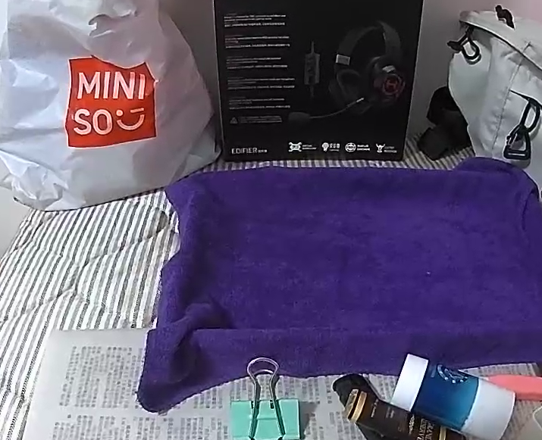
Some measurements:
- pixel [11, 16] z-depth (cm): 33.9
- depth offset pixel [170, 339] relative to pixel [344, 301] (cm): -8.0
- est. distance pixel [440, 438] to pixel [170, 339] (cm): 17.5
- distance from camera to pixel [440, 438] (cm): 24.0
